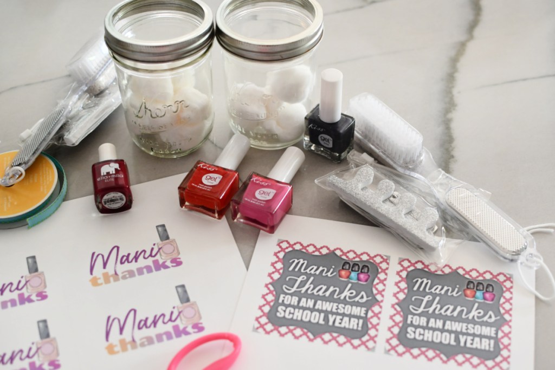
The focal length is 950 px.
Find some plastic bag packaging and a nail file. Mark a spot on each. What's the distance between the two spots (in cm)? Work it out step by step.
Plastic bag packaging: at (397, 207), depth ≈ 61.0 cm
Nail file: at (424, 167), depth ≈ 64.9 cm
Offset across the image ≈ 3.5 cm
Depth offset = 64.9 − 61.0 = 3.9 cm
Straight-line distance = √(offset across the image² + depth offset²) = √(3.5² + 3.9²) = 5.2 cm
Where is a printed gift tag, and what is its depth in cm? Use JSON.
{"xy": [323, 296], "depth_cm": 58.3}
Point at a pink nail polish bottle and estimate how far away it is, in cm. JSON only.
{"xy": [268, 194], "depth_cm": 60.9}
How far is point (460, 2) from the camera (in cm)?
77.5
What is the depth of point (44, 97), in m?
0.71
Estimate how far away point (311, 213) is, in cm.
62.7
